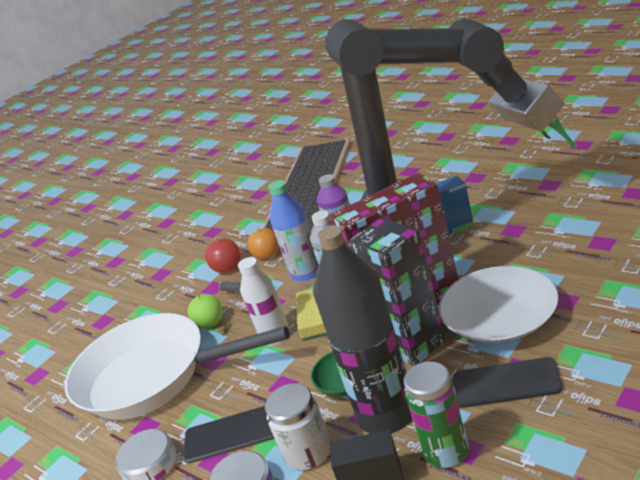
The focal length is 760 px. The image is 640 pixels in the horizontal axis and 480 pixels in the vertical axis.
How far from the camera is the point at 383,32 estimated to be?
45.11 inches

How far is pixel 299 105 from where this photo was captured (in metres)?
2.21

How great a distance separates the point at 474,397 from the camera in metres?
1.05

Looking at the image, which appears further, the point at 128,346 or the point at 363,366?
the point at 128,346

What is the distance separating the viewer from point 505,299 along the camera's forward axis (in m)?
1.22

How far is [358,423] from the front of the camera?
1075 mm

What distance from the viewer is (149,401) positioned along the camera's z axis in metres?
1.20

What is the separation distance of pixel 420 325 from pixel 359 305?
0.22 meters

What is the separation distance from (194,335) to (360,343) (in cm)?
44.5

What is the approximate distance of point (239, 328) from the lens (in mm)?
1358

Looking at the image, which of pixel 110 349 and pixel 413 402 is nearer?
pixel 413 402

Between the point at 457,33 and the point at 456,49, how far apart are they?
0.083 feet

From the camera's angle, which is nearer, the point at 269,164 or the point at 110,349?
the point at 110,349

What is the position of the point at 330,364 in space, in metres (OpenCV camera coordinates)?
(0.016, 0.195, 1.189)

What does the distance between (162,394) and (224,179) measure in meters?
0.81

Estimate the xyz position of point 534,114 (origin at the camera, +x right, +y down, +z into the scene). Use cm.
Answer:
(34.7, -20.3, 122.9)

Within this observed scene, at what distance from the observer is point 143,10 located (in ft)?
12.01
